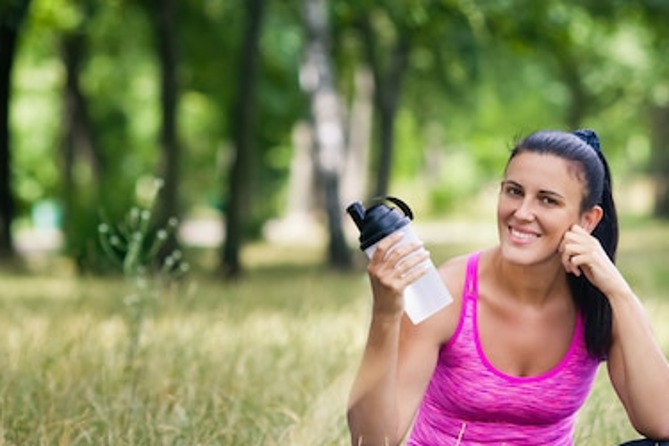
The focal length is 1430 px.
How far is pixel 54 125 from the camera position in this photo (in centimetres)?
3772

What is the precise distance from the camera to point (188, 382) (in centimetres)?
582

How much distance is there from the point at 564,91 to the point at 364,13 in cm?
2167

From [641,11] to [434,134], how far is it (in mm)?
31680

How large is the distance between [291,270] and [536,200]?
40.6 ft

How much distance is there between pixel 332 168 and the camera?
1614cm

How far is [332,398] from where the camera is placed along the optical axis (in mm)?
5803

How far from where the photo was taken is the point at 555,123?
138 feet

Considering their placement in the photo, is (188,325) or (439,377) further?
(188,325)

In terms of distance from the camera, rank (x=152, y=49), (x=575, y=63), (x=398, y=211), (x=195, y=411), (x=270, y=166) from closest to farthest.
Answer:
(x=398, y=211) < (x=195, y=411) < (x=152, y=49) < (x=575, y=63) < (x=270, y=166)

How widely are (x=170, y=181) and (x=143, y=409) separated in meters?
9.77

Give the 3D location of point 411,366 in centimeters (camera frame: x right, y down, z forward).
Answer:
(21, 39, 388)

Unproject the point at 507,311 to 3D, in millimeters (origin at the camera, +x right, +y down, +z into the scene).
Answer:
(486, 248, 3985)

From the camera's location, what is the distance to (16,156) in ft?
126

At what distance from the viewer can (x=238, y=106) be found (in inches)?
586

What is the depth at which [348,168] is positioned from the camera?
25.5 meters

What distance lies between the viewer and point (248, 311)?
375 inches

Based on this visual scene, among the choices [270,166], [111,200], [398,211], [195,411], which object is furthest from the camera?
[270,166]

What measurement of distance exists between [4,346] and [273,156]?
3510 cm

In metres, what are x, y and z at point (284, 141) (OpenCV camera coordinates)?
(-1.30, -2.13, 37.58)

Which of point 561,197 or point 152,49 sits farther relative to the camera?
point 152,49

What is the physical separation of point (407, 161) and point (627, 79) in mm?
18905

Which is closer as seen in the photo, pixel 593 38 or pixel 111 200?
pixel 111 200
